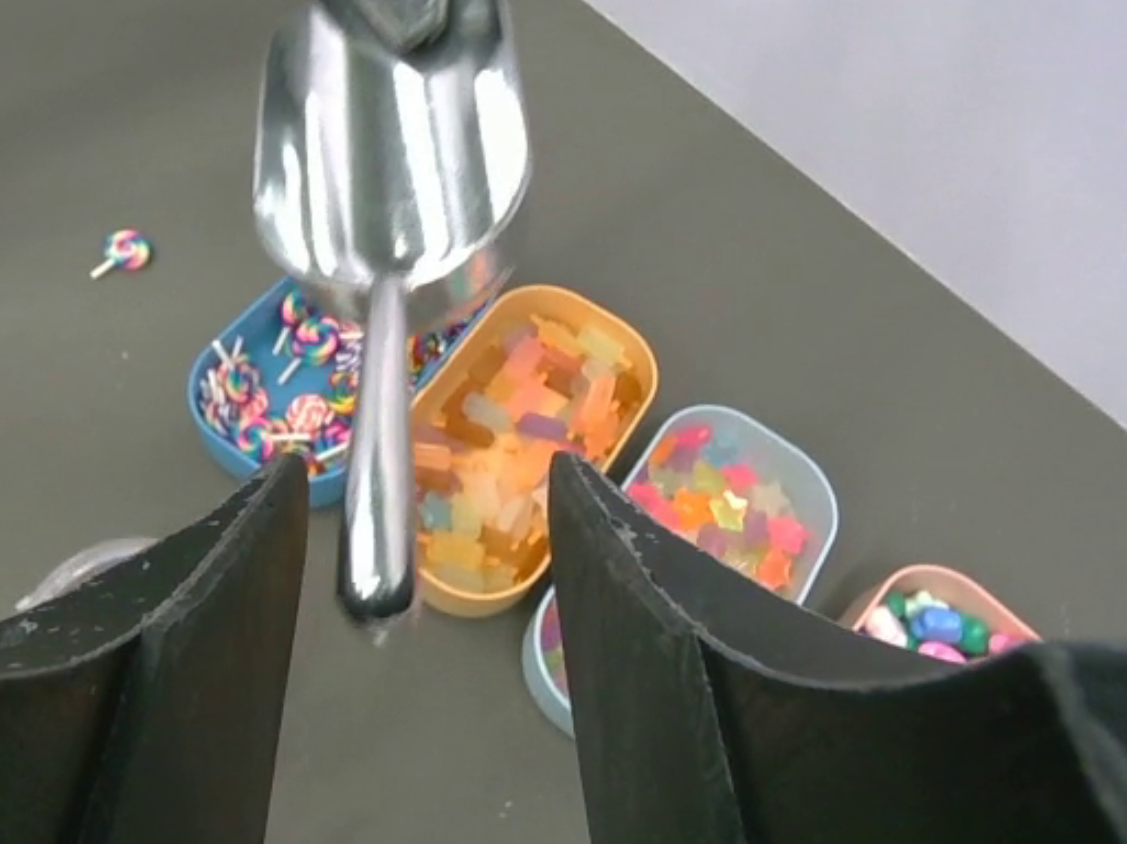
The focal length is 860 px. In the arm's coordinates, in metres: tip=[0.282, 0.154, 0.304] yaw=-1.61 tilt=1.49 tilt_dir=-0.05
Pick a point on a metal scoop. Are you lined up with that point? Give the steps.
Metal scoop: at (392, 157)
Spot straight below the gripper: (339, 775)
Offset right in the image ~ -0.009 m, after correcting for the viewing angle (in raw pixels, the point is right of the landing spot)
Offset up in the image ~ 0.073 m
Image right, in the arm's axes = (cos(yaw), sin(yaw)) = (cos(-1.61), sin(-1.61)) = (-0.039, -0.999)
Image up, in the arm's axes = (-sin(yaw), cos(yaw)) = (0.999, -0.039)
Move = offset right * image right + offset up * image up = -0.009 * (-0.039, -0.999) + 0.073 * (0.999, -0.039) = (0.073, 0.006) m
Target = tip + move = (0.282, 0.154) + (0.073, 0.006) = (0.355, 0.160) m
Distance to move = sqrt(0.073**2 + 0.006**2) = 0.073 m
Lined up (within 0.02 m)? 0.073 >= 0.02, so no
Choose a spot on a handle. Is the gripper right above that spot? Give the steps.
Handle: at (376, 453)
Spot straight below the gripper: (339, 775)
Offset right in the image ~ -0.011 m, after correcting for the viewing angle (in raw pixels, the point is right of the landing spot)
Offset up in the image ~ -0.010 m, after correcting for the viewing angle (in raw pixels, the point is above the landing spot)
Image right, in the arm's axes = (cos(yaw), sin(yaw)) = (cos(-1.61), sin(-1.61)) = (-0.039, -0.999)
Image up, in the arm's axes = (-sin(yaw), cos(yaw)) = (0.999, -0.039)
Move = offset right * image right + offset up * image up = -0.011 * (-0.039, -0.999) + (-0.010) * (0.999, -0.039) = (-0.010, 0.011) m
Target = tip + move = (0.282, 0.154) + (-0.010, 0.011) = (0.272, 0.165) m
Distance to move = sqrt((-0.010)**2 + 0.011**2) = 0.015 m
Lined up (within 0.02 m)? 0.015 < 0.02, so yes
